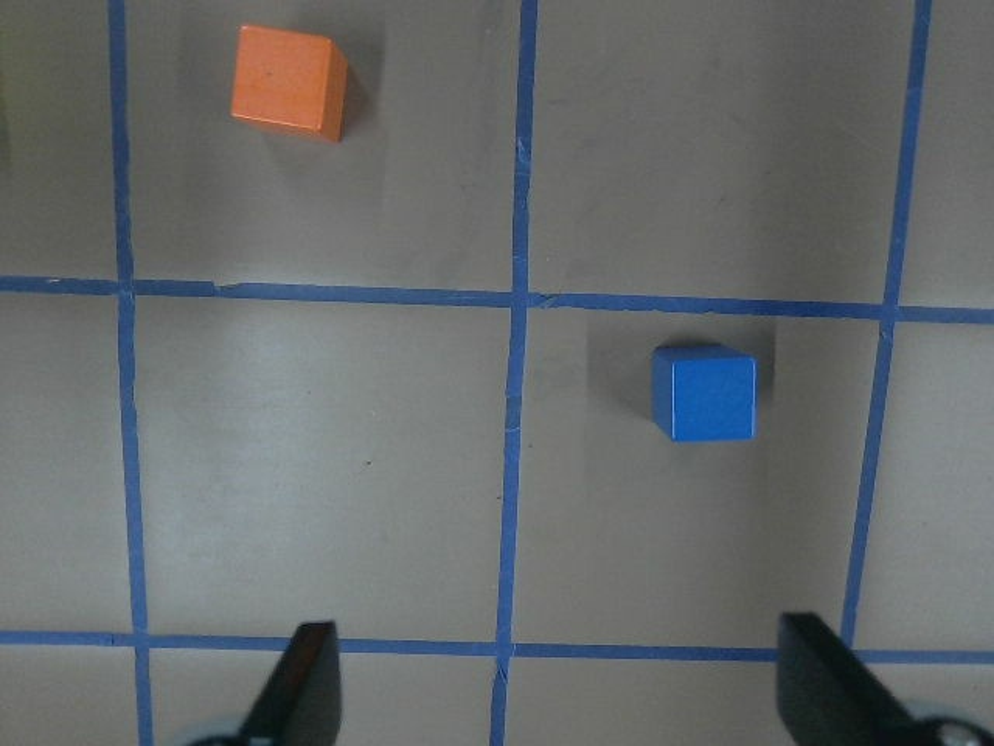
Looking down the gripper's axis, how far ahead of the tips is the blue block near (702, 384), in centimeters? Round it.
About 26 cm along the axis.
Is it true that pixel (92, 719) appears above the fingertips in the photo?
No.
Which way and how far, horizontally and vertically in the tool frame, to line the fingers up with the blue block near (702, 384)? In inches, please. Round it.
Shift 4 in right and 1 in up.
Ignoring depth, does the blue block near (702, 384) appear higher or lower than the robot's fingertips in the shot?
The blue block near (702, 384) is higher in the shot.
